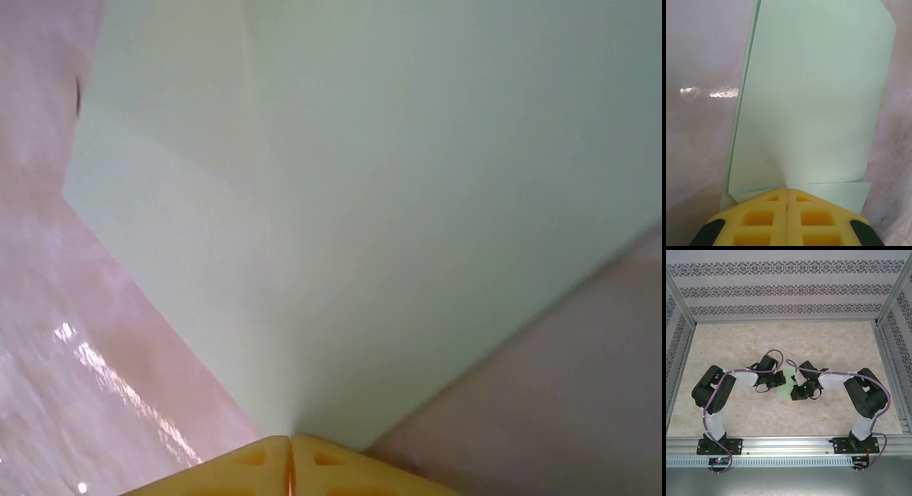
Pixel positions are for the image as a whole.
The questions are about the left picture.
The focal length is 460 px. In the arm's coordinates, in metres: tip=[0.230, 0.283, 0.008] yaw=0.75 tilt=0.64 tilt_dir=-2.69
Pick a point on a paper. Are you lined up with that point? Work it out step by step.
Paper: at (417, 198)
Spot straight below the gripper: (294, 455)
Error right in the image ≈ 0.022 m
Error up in the image ≈ 0.053 m
Image right, in the arm's axes = (cos(yaw), sin(yaw)) = (cos(0.75), sin(0.75)) = (0.732, 0.682)
Image up, in the arm's axes = (-sin(yaw), cos(yaw)) = (-0.682, 0.732)
Move = error right × image right + error up × image up = 0.022 × (0.732, 0.682) + 0.053 × (-0.682, 0.732) = (-0.020, 0.054) m
Target = tip + move = (0.230, 0.283) + (-0.020, 0.054) = (0.210, 0.337) m
Distance to move = √((-0.020)² + 0.054²) = 0.058 m
Lined up (within 0.02 m)? 0.058 ≥ 0.02, so no
